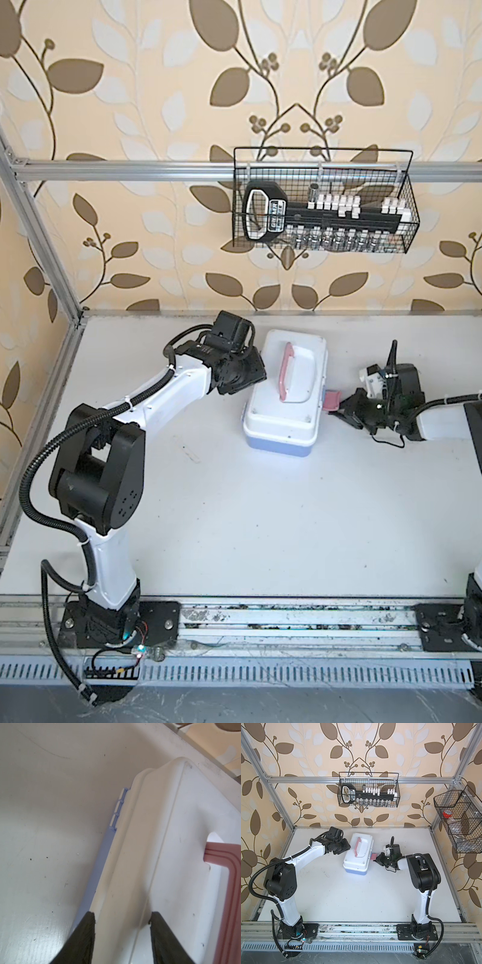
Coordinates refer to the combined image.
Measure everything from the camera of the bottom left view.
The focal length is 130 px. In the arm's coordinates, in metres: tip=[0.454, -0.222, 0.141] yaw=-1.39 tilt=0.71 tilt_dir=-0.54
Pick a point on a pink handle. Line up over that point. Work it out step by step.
Pink handle: pixel (233, 879)
Where the gripper would land: (81, 883)
Error right in the picture ~ 0.073 m
Error up in the picture ~ 0.025 m
Picture right, in the arm's axes = (cos(yaw), sin(yaw)) = (cos(-1.39), sin(-1.39)) = (0.180, -0.984)
Picture up, in the arm's axes = (-sin(yaw), cos(yaw)) = (0.984, 0.180)
Move = error right * picture right + error up * picture up = 0.073 * (0.180, -0.984) + 0.025 * (0.984, 0.180) = (0.038, -0.067) m
New position = tip + move = (0.454, -0.222) + (0.038, -0.067) = (0.492, -0.289) m
Distance to move = sqrt(0.038**2 + (-0.067)**2) = 0.077 m
Already lined up (within 0.02 m)? 0.077 >= 0.02, so no
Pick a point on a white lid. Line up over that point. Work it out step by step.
White lid: pixel (181, 827)
Where the gripper would land: (81, 883)
Error right in the picture ~ 0.050 m
Error up in the picture ~ 0.063 m
Picture right, in the arm's axes = (cos(yaw), sin(yaw)) = (cos(-1.39), sin(-1.39)) = (0.180, -0.984)
Picture up, in the arm's axes = (-sin(yaw), cos(yaw)) = (0.984, 0.180)
Move = error right * picture right + error up * picture up = 0.050 * (0.180, -0.984) + 0.063 * (0.984, 0.180) = (0.071, -0.038) m
New position = tip + move = (0.454, -0.222) + (0.071, -0.038) = (0.525, -0.260) m
Distance to move = sqrt(0.071**2 + (-0.038)**2) = 0.081 m
Already lined up (within 0.02 m)? 0.081 >= 0.02, so no
